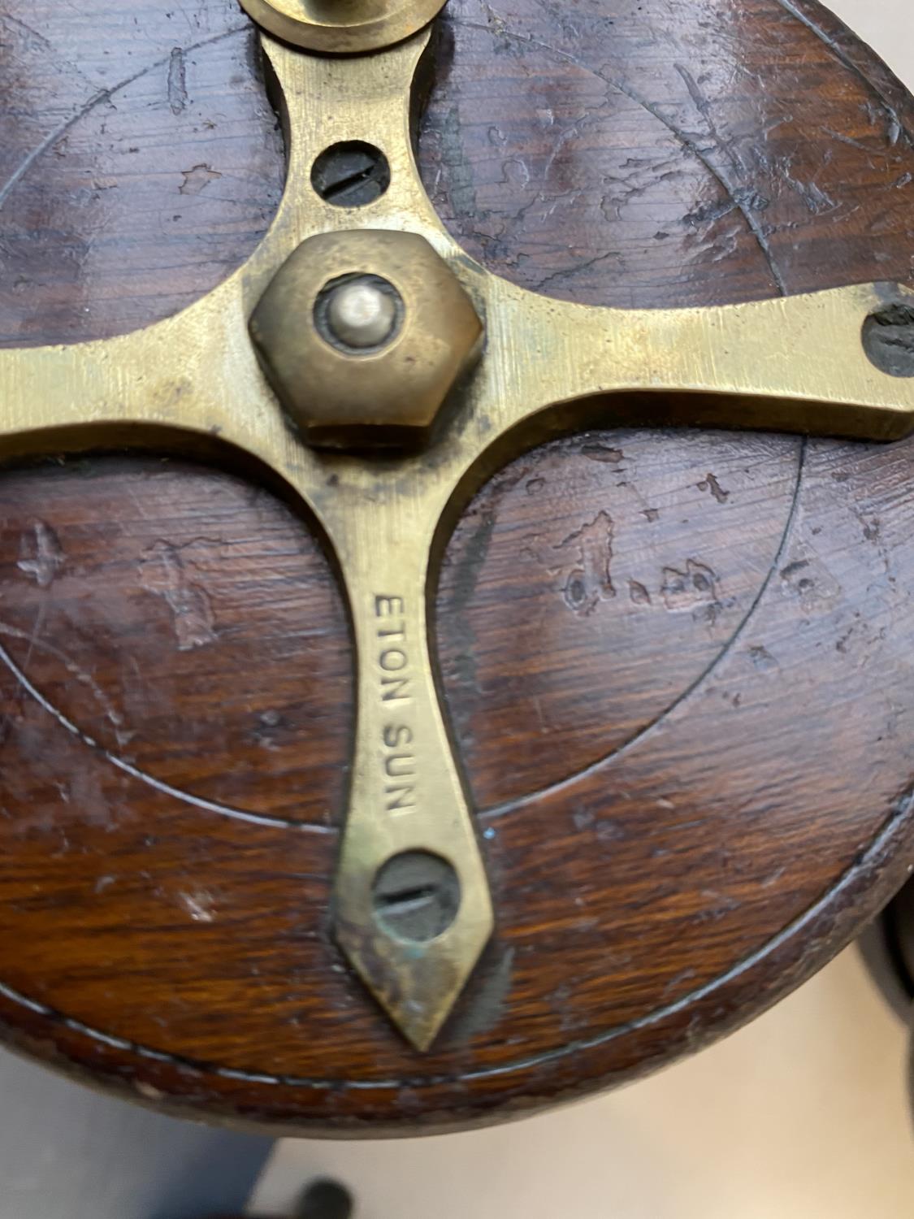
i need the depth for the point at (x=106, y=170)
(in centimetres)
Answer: 12.2 cm
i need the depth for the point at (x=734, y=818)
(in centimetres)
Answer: 11.1 cm
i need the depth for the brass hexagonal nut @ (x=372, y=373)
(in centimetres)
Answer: 11.0 cm
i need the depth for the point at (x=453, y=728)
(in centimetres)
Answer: 11.1 cm
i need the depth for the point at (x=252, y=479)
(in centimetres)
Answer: 11.6 cm
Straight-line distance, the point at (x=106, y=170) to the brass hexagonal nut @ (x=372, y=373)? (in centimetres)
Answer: 2.8 cm
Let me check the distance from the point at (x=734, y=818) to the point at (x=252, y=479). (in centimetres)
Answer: 4.0 cm
